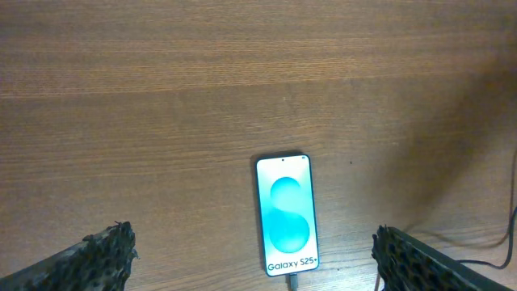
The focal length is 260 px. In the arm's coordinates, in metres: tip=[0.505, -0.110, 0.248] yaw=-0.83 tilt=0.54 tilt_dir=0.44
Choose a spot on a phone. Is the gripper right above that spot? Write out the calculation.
Phone: at (284, 176)
Going straight down, the gripper lands at: (224, 182)
Offset right in the image ≈ 0.080 m
Offset up in the image ≈ 0.009 m
Image right, in the arm's axes = (cos(yaw), sin(yaw)) = (cos(-0.83), sin(-0.83)) = (0.675, -0.738)
Image up, in the arm's axes = (-sin(yaw), cos(yaw)) = (0.738, 0.675)
Move = offset right · image right + offset up · image up = 0.080 · (0.675, -0.738) + 0.009 · (0.738, 0.675) = (0.061, -0.053) m
Target = tip + move = (0.505, -0.110) + (0.061, -0.053) = (0.566, -0.163) m
Length of the move = √(0.061² + (-0.053)²) = 0.081 m
Lined up (within 0.02 m)? 0.081 ≥ 0.02, so no
